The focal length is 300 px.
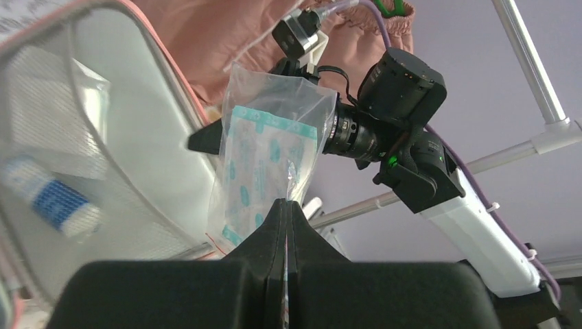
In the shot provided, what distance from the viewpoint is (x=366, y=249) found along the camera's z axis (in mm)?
859

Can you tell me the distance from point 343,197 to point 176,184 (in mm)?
614

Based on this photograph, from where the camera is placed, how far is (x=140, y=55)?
258 millimetres

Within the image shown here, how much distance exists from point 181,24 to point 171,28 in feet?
0.070

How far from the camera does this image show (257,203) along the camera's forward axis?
0.162m

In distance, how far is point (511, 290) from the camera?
36.7cm

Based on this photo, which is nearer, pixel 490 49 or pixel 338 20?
pixel 338 20

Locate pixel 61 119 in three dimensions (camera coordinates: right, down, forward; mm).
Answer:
(-205, -43, 258)

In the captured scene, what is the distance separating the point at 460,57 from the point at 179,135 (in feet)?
1.847

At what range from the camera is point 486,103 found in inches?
23.06

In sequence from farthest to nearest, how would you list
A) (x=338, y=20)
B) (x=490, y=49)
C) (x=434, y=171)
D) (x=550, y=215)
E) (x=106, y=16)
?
(x=550, y=215) > (x=490, y=49) > (x=338, y=20) > (x=434, y=171) > (x=106, y=16)

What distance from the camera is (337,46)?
0.522 metres

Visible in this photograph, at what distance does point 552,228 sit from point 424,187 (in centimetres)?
52.2

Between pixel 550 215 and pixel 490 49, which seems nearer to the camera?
pixel 490 49

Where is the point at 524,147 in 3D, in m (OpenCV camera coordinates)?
(0.322, -0.028, 0.405)

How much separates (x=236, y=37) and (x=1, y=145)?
35.5 cm

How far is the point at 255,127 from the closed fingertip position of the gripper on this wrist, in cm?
4.4

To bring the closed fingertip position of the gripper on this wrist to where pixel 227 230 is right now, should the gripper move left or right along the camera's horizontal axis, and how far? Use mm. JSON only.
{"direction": "left", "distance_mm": 36}

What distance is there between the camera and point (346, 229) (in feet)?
2.827

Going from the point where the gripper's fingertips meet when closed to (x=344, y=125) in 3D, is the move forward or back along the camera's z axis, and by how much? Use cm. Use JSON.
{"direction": "forward", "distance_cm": 14.2}

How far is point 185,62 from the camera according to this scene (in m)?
0.557

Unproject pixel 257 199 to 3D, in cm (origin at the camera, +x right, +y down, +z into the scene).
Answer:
(-1.9, 1.8, 16.2)

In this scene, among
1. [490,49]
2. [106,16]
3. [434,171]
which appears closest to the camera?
[106,16]

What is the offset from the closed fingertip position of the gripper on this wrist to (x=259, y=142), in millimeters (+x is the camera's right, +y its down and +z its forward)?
(-16, -32, 8)

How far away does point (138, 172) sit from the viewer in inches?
10.69

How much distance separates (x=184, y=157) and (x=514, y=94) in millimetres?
611

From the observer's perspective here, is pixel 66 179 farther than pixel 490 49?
No
